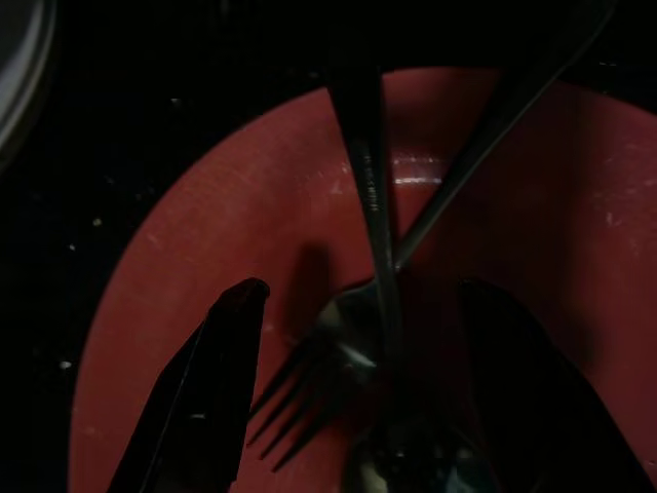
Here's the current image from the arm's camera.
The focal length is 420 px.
Q: From where this photo was taken, how far away is the point at column 495, row 269 (inches)?
A: That's 4.9 in.
Q: From where this photo was taken, how far away is the point at column 306, row 133 (inches)?
A: That's 5.7 in.
Q: From where this photo was taken, how far away is the point at column 146, row 248 (inches)?
A: That's 5.9 in.
Q: From where this photo was taken, how far away is the point at column 10, row 145 (inches)?
A: That's 7.9 in.
